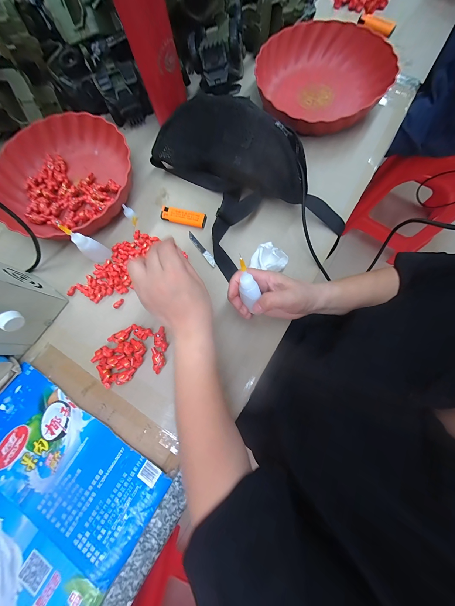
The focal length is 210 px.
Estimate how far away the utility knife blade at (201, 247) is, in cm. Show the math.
Edge pixels: (188, 231), (216, 266)
Actual size ≈ 7.6 cm
Apparent size = √((216 - 188)² + (266 - 231)²) = 45 px
Distance = focal length × actual size / apparent size = 210 × 7.6 / 45 = 35.5 cm
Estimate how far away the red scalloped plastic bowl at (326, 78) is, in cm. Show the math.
Edge pixels: (254, 70), (399, 70)
Actual size ≈ 27.5 cm
Apparent size = 399 - 254 = 145 px
Distance = focal length × actual size / apparent size = 210 × 27.5 / 145 = 39.8 cm
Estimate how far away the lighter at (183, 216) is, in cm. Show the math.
Edge pixels: (160, 212), (206, 221)
Actual size ≈ 8.1 cm
Apparent size = √((206 - 160)² + (221 - 212)²) = 47 px
Distance = focal length × actual size / apparent size = 210 × 8.1 / 47 = 36.2 cm
